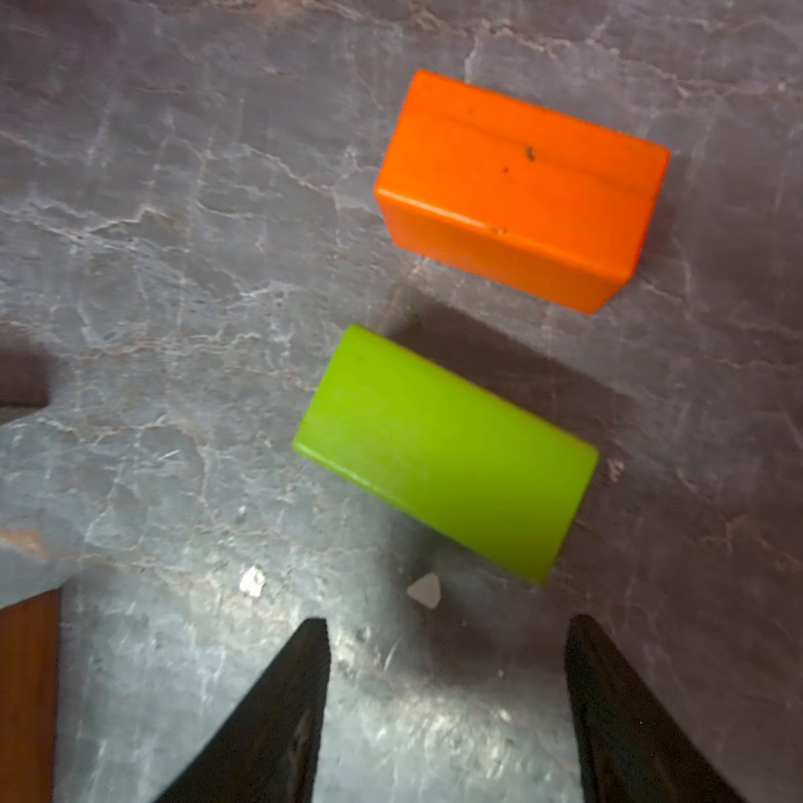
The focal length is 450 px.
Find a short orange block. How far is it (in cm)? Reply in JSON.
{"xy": [514, 191], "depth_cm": 9.9}
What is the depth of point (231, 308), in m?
0.132
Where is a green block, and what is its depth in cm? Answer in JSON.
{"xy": [420, 436], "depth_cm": 9.9}
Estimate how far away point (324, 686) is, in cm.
9.5
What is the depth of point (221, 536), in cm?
12.7
